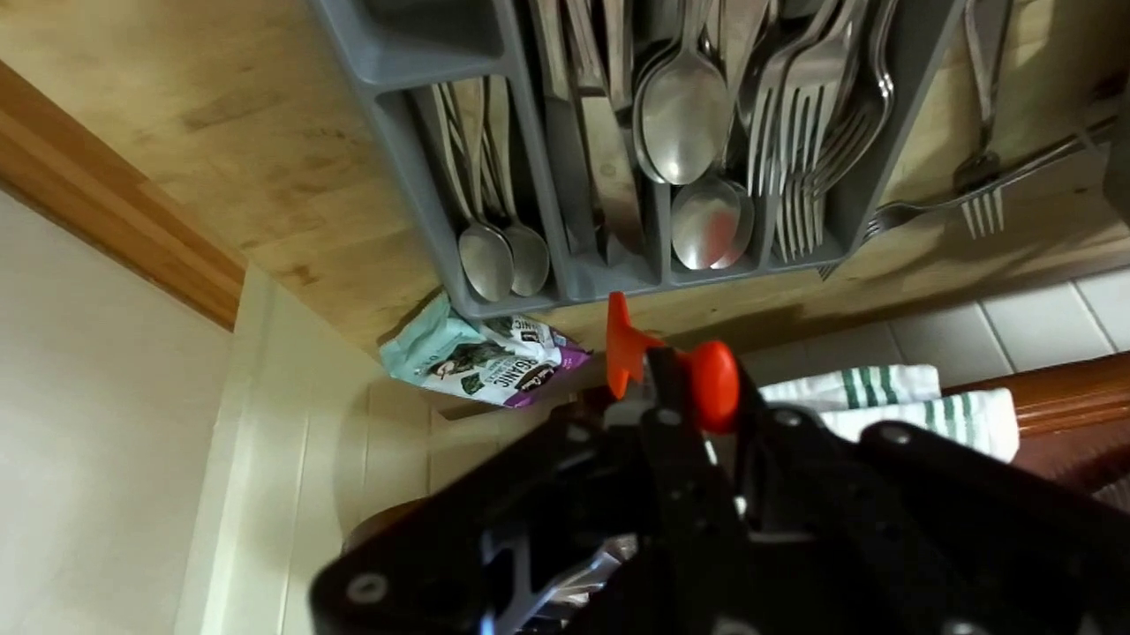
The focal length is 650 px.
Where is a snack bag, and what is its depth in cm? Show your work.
Position in the image: (485, 353)
Endpoints: (400, 330), (560, 380)
Size in the image = √((560 - 400)² + (380 - 330)²) = 168 px
Actual size ≈ 13.1 cm
Distance = focal length · actual size / size in the image = 650 · 13.1 / 168 = 50.7 cm
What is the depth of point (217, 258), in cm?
179.5
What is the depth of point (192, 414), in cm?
179.9
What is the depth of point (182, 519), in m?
1.670
